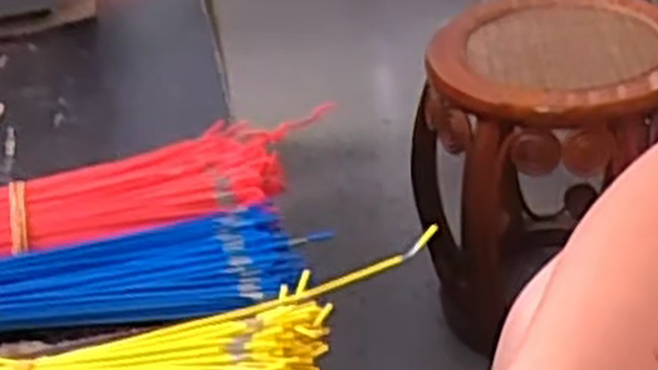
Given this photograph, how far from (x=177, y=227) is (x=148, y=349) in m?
0.108

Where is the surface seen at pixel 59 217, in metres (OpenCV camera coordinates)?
(-0.151, 0.019, 0.572)

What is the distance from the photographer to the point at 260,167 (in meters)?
0.579

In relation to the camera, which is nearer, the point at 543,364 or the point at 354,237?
the point at 543,364

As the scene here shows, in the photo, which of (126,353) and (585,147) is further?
(585,147)

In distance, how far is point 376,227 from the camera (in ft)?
4.835

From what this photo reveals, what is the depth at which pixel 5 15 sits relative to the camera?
2.889 feet

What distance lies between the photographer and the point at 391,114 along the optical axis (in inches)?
72.67

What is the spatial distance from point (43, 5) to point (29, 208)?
0.360 metres

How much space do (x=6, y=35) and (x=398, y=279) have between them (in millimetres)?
669

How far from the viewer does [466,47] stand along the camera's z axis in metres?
1.174

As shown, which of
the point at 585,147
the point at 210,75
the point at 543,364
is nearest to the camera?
the point at 543,364

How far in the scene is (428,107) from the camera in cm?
117.7

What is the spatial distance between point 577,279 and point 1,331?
31.6 centimetres

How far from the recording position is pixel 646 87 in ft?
3.428

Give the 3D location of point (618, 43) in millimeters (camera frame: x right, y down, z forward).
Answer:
(328, -160, 1119)

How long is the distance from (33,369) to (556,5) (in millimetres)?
939

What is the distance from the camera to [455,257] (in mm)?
1261

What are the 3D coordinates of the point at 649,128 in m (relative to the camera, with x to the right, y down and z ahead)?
(0.336, -0.059, 1.023)

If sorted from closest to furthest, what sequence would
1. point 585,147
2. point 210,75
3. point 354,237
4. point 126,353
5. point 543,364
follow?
point 543,364 < point 126,353 < point 210,75 < point 585,147 < point 354,237

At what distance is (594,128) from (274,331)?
0.637m

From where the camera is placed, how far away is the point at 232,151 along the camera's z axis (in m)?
0.602

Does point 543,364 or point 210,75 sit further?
point 210,75
